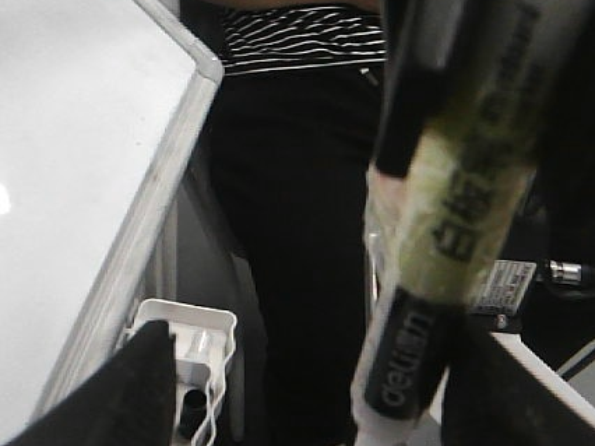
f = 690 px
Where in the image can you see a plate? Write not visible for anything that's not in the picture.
not visible
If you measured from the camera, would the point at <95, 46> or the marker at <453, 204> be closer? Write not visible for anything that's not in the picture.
marker at <453, 204>
